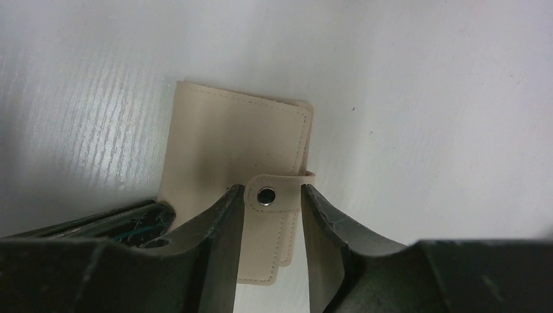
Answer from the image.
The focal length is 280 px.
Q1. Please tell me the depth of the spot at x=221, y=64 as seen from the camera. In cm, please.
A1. 15.7 cm

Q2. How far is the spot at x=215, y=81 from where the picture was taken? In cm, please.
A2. 15.7 cm

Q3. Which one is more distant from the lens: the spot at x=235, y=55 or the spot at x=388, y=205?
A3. The spot at x=388, y=205

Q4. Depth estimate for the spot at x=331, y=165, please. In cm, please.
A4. 18.3 cm

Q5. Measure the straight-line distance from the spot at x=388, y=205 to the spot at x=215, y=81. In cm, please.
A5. 14.4 cm

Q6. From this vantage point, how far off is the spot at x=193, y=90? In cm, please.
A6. 14.5 cm

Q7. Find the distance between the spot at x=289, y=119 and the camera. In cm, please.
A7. 15.3 cm

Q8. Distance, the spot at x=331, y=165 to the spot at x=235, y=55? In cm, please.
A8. 9.0 cm

